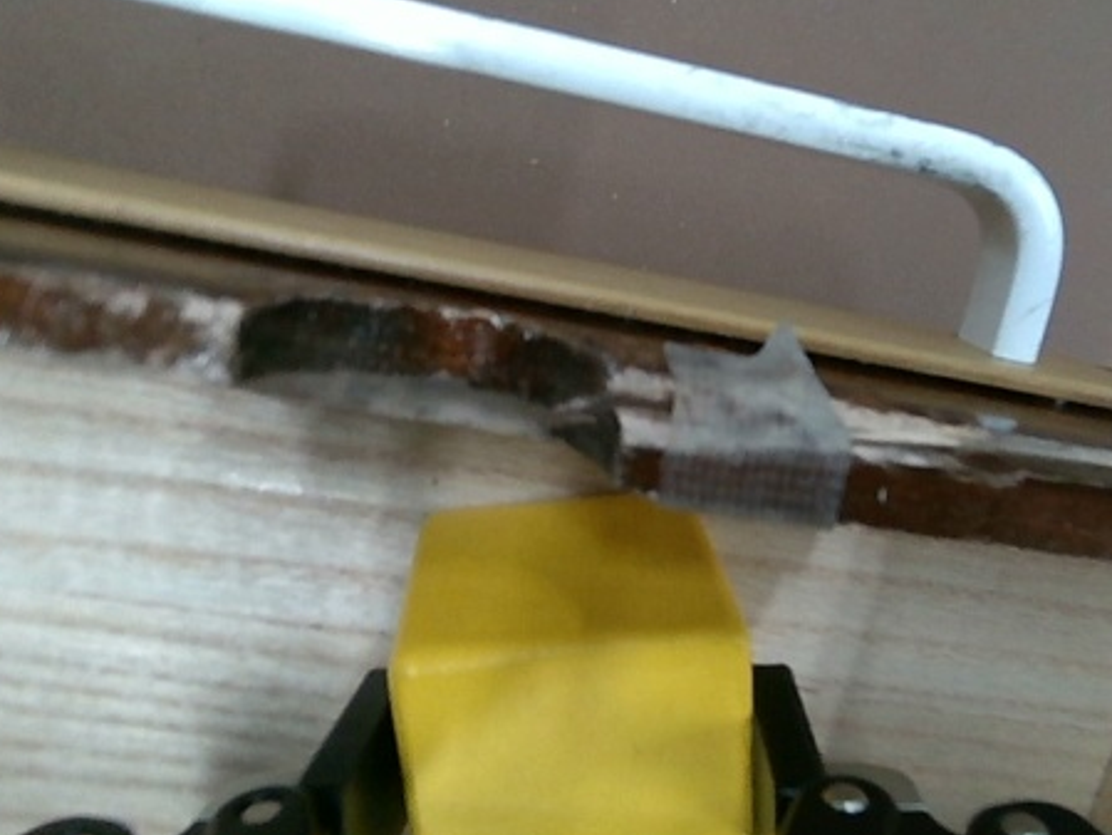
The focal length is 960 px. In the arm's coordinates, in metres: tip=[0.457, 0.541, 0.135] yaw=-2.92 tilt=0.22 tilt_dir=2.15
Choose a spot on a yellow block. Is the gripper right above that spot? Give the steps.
Yellow block: pixel (563, 717)
Where the gripper would land: (579, 709)
Gap right in the image ~ -0.002 m
Gap up in the image ~ 0.018 m
Image right, in the arm's axes = (cos(yaw), sin(yaw)) = (cos(-2.92), sin(-2.92)) = (-0.976, -0.220)
Image up, in the arm's axes = (-sin(yaw), cos(yaw)) = (0.220, -0.976)
Move = gap right * image right + gap up * image up = -0.002 * (-0.976, -0.220) + 0.018 * (0.220, -0.976) = (0.006, -0.017) m
Target = tip + move = (0.457, 0.541) + (0.006, -0.017) = (0.463, 0.524) m
Distance to move = sqrt(0.006**2 + (-0.017)**2) = 0.018 m
Lined up (within 0.02 m)? 0.018 < 0.02, so yes
